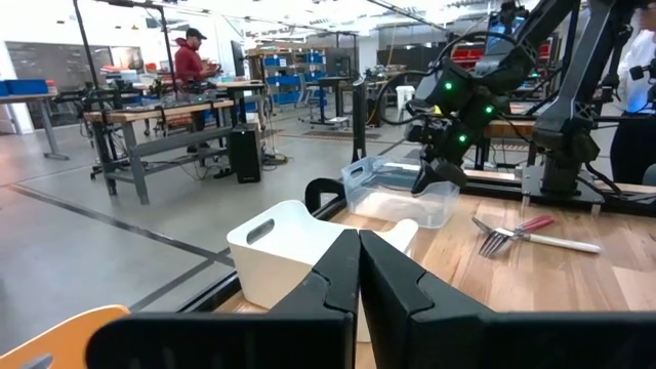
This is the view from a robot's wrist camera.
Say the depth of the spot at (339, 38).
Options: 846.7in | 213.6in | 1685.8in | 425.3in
213.6in
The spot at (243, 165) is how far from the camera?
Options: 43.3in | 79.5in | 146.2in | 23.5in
146.2in
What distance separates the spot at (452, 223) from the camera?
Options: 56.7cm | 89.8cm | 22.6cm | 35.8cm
56.7cm
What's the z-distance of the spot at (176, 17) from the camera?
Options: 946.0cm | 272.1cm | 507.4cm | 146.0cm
507.4cm
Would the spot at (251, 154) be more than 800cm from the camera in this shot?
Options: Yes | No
No
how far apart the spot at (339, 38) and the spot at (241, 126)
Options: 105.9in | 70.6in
105.9in
